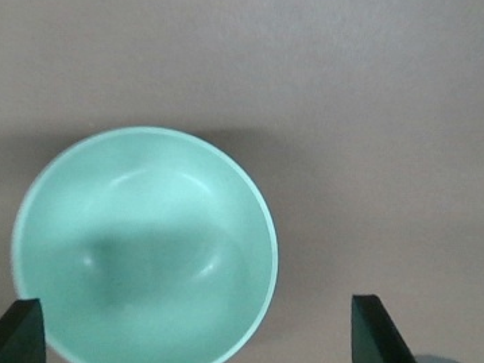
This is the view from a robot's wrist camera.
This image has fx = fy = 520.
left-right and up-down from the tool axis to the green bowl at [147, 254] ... left: 3.7 cm and down: 3.4 cm
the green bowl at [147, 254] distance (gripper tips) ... 14.1 cm
